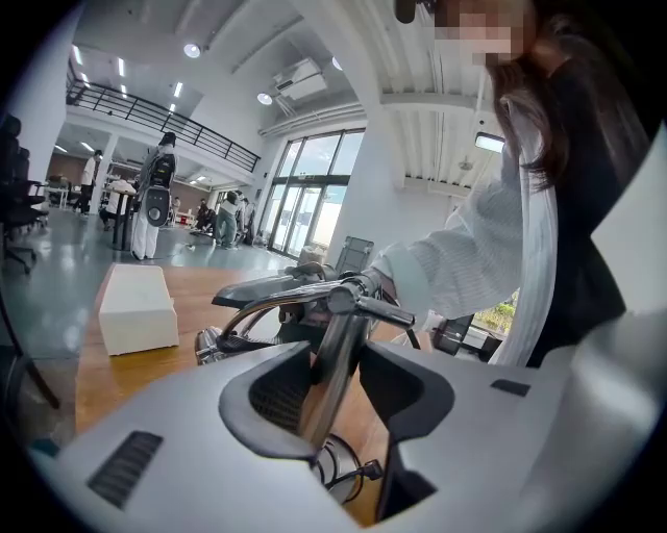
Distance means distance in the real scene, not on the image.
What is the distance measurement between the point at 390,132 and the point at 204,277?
8.505 feet

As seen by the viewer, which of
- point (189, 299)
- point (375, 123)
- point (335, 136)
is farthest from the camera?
point (335, 136)

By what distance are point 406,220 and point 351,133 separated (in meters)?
3.386

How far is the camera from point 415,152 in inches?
83.24

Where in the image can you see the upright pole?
(343, 328)

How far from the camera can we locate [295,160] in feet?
16.372

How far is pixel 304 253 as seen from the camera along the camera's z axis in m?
4.111

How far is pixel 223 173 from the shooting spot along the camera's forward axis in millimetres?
4621

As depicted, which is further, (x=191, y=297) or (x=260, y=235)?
(x=260, y=235)

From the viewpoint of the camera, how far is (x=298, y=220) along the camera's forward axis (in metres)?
4.870

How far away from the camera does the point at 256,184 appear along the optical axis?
552.2 centimetres

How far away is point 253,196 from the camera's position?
18.270 feet

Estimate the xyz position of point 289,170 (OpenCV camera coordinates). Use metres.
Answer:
(-1.618, -3.508, 5.128)

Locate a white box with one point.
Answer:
(134, 308)

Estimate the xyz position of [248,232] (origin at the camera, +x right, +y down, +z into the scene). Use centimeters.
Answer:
(-305.5, -120.9, 521.7)

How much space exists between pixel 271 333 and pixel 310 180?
16.997ft

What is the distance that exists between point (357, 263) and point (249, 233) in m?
4.096

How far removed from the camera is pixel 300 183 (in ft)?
15.910

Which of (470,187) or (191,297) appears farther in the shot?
(470,187)
